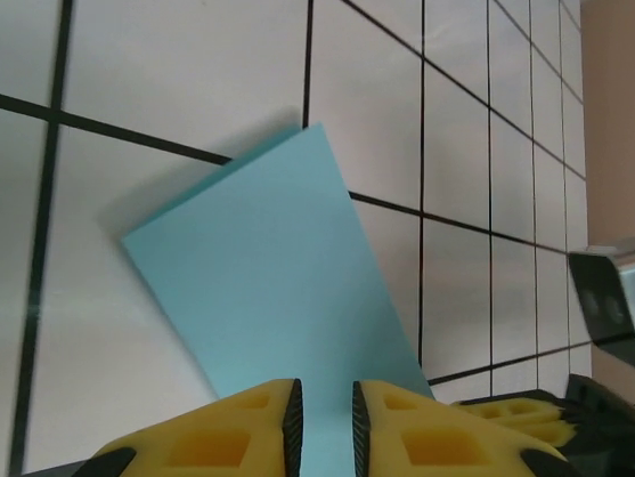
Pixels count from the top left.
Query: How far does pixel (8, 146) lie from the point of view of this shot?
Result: 12.1 centimeters or so.
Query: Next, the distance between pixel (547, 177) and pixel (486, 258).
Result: Somewhere around 17.7 centimeters.
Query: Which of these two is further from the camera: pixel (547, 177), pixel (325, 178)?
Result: Pixel (547, 177) is farther.
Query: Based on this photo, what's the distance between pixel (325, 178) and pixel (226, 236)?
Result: It's about 5.3 centimeters.
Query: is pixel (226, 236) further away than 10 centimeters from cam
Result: Yes.
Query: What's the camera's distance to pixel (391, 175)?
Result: It's 25.1 centimeters away.
